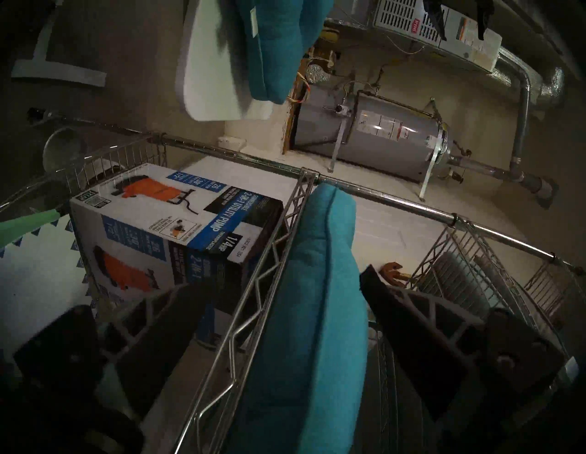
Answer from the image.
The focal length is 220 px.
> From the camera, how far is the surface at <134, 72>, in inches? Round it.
Roughly 35 inches
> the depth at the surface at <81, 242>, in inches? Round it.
Roughly 14 inches
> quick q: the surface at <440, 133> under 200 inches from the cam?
Yes
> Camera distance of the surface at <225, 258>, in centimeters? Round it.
Roughly 28 centimeters
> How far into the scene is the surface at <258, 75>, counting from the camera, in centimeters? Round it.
Roughly 39 centimeters
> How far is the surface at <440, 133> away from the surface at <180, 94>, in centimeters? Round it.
Roughly 220 centimeters
